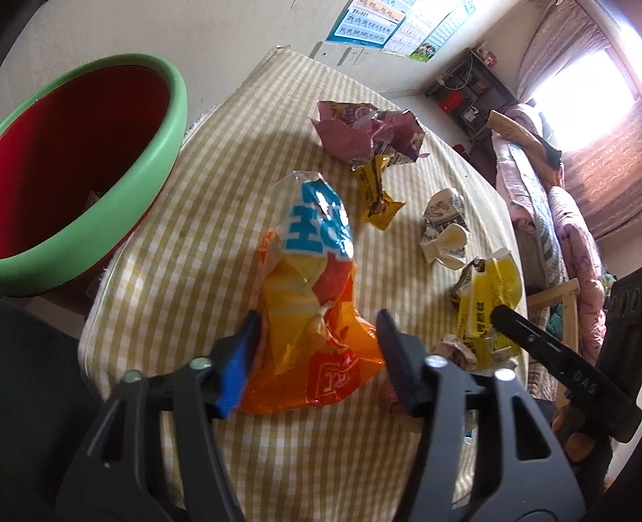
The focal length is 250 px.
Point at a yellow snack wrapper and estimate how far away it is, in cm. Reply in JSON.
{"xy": [380, 207], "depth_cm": 19.0}
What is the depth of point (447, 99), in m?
1.864
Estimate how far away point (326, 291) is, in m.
0.107
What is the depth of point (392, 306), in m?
0.188
